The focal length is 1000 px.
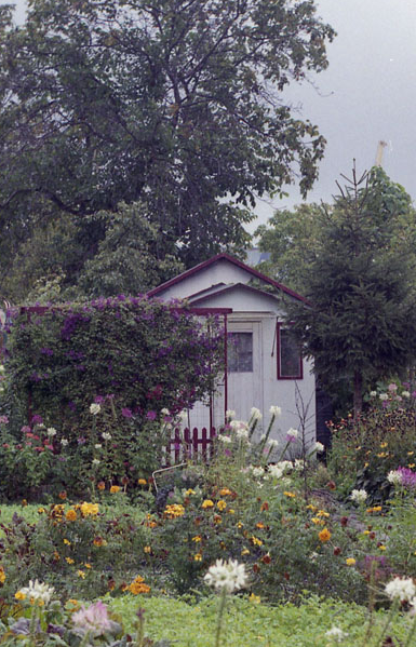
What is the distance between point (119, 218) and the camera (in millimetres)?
21930

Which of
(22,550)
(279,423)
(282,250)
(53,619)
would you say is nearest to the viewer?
(53,619)

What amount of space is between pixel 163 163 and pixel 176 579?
1870 cm

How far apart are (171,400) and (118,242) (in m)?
11.1

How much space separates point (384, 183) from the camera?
26761 mm

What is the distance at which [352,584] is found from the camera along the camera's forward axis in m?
5.67

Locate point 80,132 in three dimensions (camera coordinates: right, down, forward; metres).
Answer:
(-3.06, -4.60, 24.34)

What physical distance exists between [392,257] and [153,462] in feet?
15.9

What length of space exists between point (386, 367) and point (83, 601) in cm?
855

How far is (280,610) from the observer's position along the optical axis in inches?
199

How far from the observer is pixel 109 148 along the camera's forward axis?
2381cm

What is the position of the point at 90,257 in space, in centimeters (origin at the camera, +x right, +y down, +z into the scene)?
(-281, -157, 2409)

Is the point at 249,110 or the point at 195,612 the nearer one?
the point at 195,612

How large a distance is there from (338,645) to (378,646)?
160 cm

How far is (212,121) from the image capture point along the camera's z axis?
24400 millimetres

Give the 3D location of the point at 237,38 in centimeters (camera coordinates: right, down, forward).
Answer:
(73, -703, 2476)

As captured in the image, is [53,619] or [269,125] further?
[269,125]

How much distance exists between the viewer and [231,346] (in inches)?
676

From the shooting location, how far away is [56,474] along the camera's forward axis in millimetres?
9948

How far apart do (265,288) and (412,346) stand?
13.5 ft

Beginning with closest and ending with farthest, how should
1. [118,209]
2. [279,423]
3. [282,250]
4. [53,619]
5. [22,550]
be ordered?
[53,619] → [22,550] → [279,423] → [118,209] → [282,250]

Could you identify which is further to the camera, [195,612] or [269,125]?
[269,125]

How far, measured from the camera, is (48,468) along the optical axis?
32.4 feet
